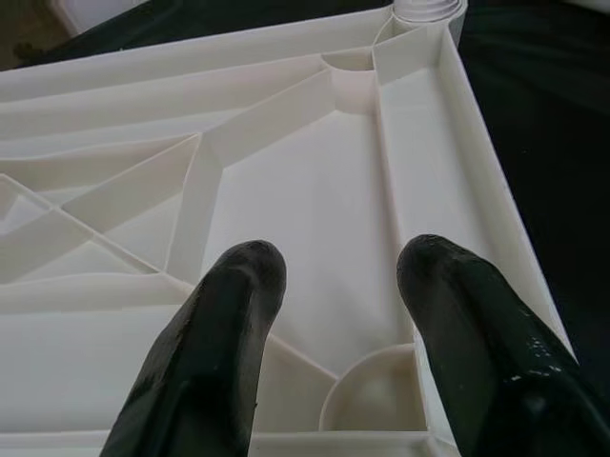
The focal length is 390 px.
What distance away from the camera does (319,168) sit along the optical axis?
0.192m

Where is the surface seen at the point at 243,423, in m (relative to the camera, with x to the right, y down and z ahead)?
(-0.011, 0.033, 0.064)

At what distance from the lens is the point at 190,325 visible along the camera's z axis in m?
0.066

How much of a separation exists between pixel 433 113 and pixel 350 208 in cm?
7.2

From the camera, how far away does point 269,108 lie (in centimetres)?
20.3

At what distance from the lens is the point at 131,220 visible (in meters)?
0.191

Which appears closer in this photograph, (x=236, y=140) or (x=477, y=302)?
(x=477, y=302)

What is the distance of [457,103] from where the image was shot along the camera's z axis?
7.35 inches

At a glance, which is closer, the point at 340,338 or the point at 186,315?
the point at 186,315

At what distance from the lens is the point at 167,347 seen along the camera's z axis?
63mm

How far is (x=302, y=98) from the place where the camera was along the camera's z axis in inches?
8.20

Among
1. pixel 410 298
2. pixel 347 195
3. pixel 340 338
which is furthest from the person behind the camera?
pixel 347 195

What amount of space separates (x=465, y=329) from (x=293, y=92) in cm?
16.8

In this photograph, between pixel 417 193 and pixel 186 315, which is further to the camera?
pixel 417 193

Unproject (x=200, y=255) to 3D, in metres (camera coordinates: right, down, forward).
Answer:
(-0.046, 0.012, 0.166)

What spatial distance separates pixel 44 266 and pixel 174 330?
0.508ft

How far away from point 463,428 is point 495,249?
82 millimetres

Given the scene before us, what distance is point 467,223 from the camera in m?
0.148

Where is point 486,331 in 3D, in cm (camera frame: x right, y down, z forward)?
(2.9, 1.7, 6.3)

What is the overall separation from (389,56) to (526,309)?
0.184 metres

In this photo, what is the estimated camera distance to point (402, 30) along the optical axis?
22.1 centimetres

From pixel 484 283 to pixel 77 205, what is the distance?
0.181 m

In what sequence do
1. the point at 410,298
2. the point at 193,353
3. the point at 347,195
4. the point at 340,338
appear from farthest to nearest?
the point at 347,195, the point at 340,338, the point at 410,298, the point at 193,353
